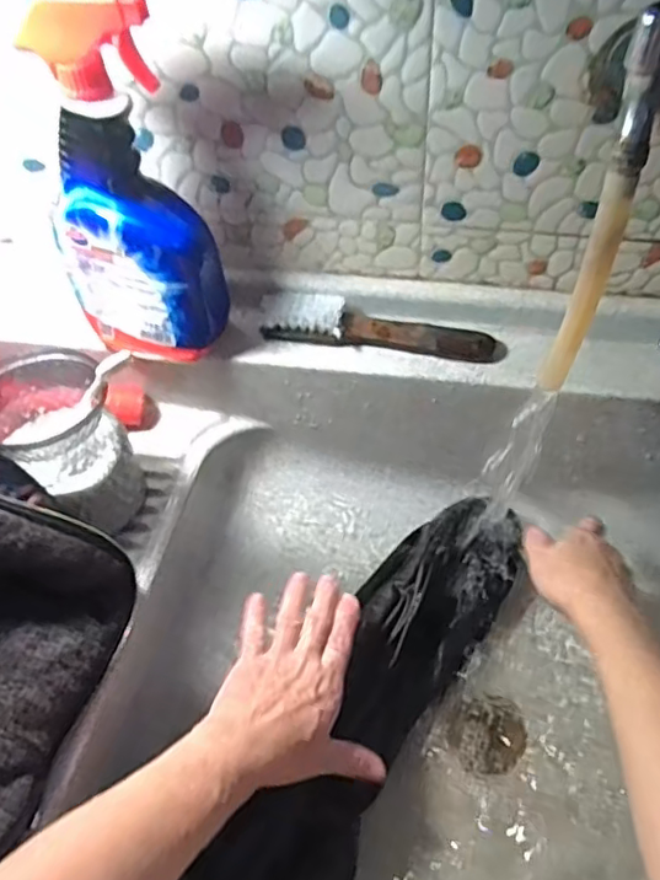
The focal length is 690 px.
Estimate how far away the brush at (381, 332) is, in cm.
60.1
